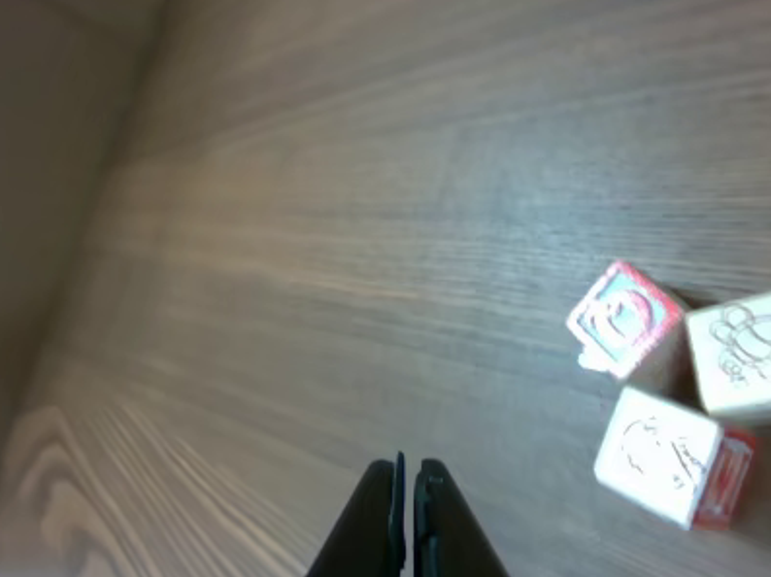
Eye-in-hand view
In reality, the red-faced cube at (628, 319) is 0.037m wide.
